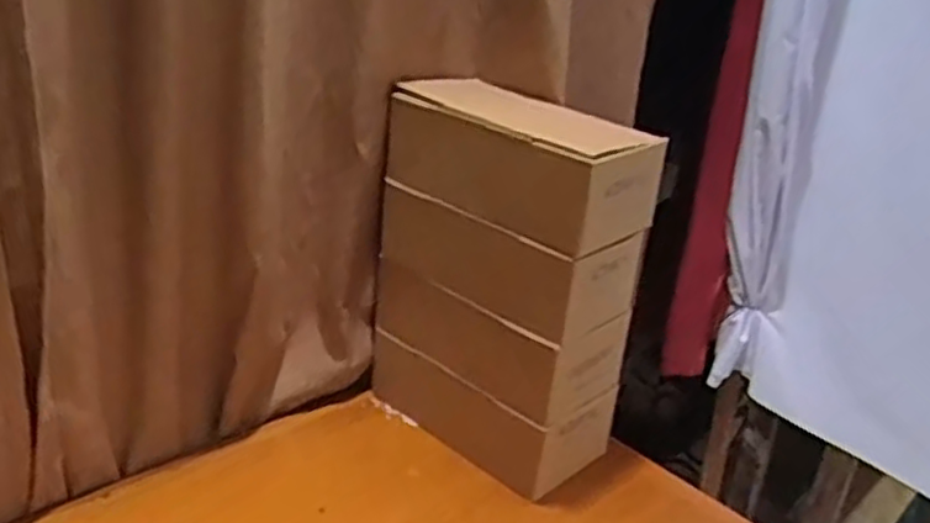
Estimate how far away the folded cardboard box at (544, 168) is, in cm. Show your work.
Endpoints: (389, 126), (655, 209)
Real span ≈ 29.5 cm
Apparent span = sqrt((655 - 389)^2 + (209 - 126)^2) = 279 px
Focal length ≈ 850 px
Depth = focal length * real span / apparent span = 850 * 29.5 / 279 = 89.9 cm
